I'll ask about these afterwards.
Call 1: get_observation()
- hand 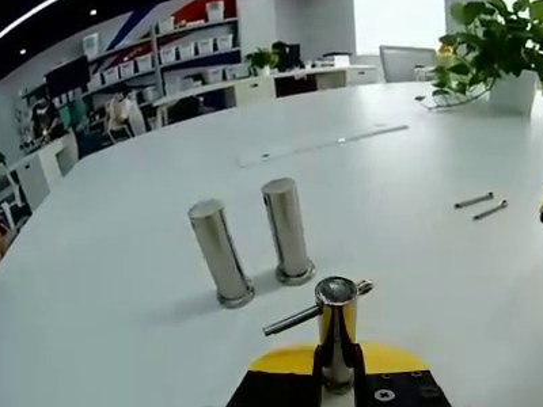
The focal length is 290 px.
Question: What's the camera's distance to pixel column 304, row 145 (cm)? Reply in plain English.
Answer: Close to 42.2 cm.

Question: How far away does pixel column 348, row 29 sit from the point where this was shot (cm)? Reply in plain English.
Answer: Its depth is about 377.9 cm.

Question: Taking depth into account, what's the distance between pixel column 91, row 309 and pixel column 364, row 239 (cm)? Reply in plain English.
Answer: Best guess: 22.5 cm.

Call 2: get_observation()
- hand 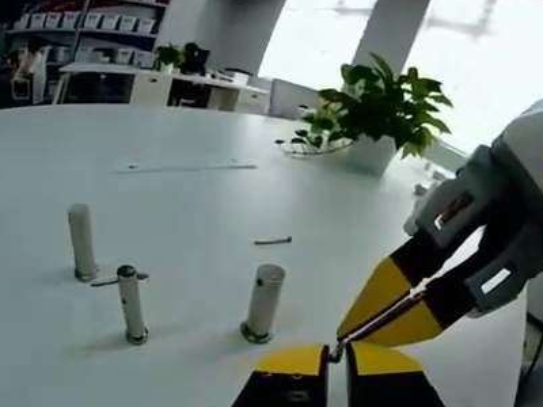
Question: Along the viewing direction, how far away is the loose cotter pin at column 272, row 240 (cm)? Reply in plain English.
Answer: 35.2 cm from the camera.

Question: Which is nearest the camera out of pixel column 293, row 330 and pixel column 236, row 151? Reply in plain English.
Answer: Closer: pixel column 293, row 330

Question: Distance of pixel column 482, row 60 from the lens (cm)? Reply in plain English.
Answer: It's about 173.5 cm away.

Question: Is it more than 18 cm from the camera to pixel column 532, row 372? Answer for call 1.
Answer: no

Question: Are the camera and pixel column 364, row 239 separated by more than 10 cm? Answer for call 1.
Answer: yes

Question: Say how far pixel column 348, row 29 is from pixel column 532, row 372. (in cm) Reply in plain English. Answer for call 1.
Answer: roughly 474.8 cm

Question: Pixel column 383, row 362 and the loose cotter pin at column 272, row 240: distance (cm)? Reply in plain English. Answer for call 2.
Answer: Approximately 27.3 cm.

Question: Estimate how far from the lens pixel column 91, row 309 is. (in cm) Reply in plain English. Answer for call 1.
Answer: Its depth is about 18.6 cm.

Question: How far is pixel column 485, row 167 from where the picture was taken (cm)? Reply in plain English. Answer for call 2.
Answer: 12.0 cm from the camera.

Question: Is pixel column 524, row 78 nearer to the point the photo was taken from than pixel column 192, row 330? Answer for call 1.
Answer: no

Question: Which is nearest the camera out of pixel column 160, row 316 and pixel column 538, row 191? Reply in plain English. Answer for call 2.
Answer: It's pixel column 538, row 191.

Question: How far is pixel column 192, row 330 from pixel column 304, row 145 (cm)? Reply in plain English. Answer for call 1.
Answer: Roughly 32.4 cm in a straight line.

